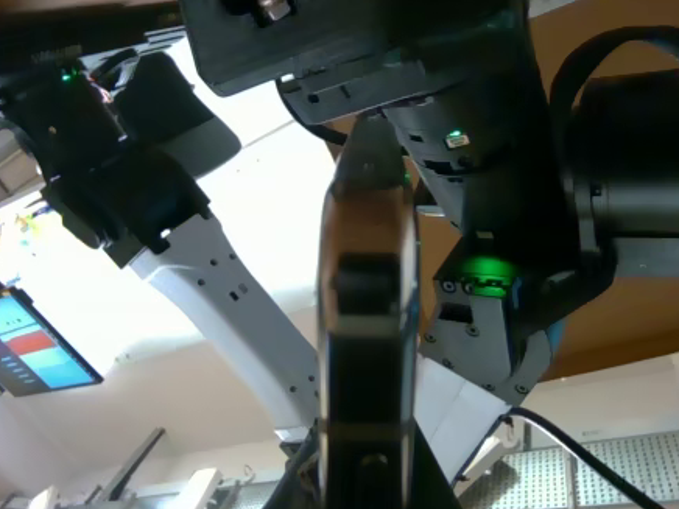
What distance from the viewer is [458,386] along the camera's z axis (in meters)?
0.25

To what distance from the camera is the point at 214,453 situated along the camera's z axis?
132.75 inches

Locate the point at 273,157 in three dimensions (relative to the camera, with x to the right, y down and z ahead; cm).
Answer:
(-27.4, -40.5, 216.1)

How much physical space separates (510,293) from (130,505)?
3.75 meters

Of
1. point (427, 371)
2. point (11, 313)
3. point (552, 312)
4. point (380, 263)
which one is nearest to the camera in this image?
point (380, 263)

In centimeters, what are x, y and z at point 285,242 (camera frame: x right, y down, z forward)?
(-24.3, -5.7, 237.2)

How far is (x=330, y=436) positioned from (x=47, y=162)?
379 millimetres

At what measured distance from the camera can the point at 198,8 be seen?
106mm

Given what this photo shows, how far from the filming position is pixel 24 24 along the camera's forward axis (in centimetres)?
34.2

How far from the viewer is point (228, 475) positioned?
10.452 ft

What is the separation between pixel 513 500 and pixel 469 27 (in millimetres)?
2615

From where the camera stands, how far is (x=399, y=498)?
0.06 metres

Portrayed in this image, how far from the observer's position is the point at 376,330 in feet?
0.20

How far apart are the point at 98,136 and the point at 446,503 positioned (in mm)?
391

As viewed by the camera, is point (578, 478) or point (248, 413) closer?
point (578, 478)

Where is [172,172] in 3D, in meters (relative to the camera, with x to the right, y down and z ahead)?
(-0.127, -0.063, 0.397)

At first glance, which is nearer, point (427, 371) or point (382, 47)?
point (382, 47)

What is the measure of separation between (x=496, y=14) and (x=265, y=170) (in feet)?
7.07

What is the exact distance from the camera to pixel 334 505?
0.06 metres

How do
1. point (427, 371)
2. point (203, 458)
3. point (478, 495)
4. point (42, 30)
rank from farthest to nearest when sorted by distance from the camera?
1. point (203, 458)
2. point (478, 495)
3. point (42, 30)
4. point (427, 371)

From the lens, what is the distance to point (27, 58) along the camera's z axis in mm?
347

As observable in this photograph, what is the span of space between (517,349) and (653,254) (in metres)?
0.07

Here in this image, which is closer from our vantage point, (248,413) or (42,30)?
(42,30)
